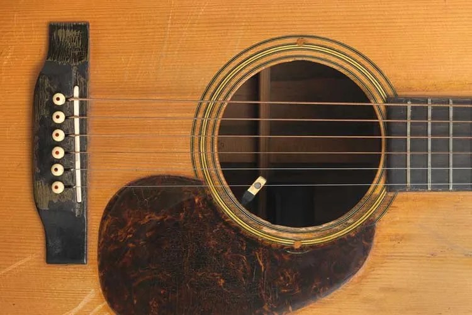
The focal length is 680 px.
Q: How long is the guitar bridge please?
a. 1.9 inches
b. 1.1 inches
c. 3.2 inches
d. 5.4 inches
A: d. 5.4 inches
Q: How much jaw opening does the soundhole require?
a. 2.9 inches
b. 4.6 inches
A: b. 4.6 inches
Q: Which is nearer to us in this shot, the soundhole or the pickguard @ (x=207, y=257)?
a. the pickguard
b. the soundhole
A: a. the pickguard
